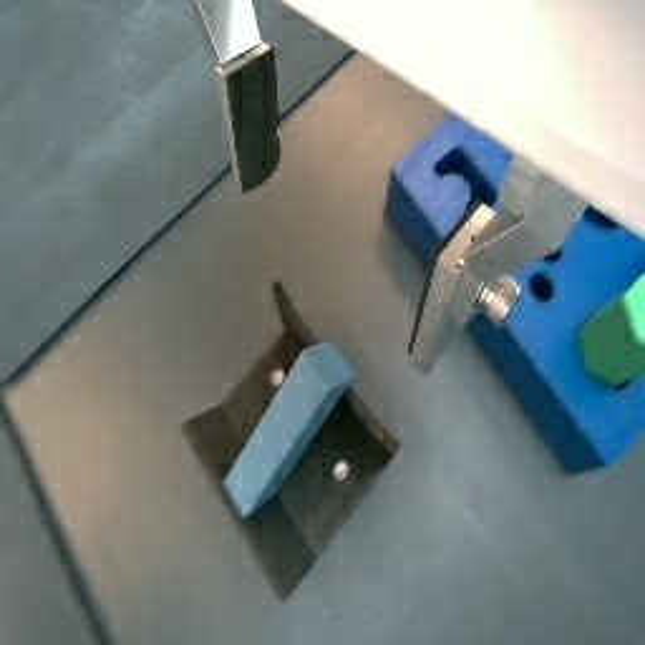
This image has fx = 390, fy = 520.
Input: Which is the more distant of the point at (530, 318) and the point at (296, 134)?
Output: the point at (296, 134)
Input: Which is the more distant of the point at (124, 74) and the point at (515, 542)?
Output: the point at (124, 74)
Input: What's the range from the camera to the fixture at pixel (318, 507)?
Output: 30 cm
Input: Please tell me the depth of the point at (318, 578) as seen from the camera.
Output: 29 cm
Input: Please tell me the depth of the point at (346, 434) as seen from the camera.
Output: 31 cm
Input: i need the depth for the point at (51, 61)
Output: 32 cm
